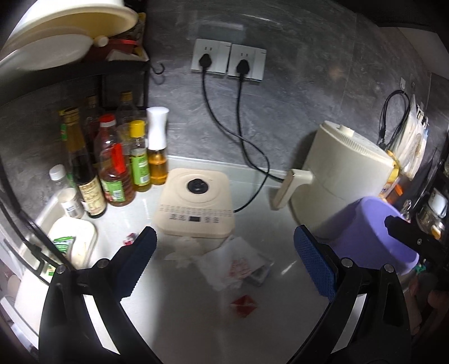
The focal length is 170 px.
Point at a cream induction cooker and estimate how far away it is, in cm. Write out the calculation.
Pixel: (195, 203)
Opposite edges: (159, 200), (232, 206)
Apparent size = sqrt((232 - 159)**2 + (206 - 200)**2) = 73 px
Actual size ~ 16.9 cm
Distance = focal length * actual size / apparent size = 170 * 16.9 / 73 = 39.4 cm
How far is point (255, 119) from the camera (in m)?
0.439
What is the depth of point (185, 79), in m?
0.373
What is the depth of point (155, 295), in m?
0.225
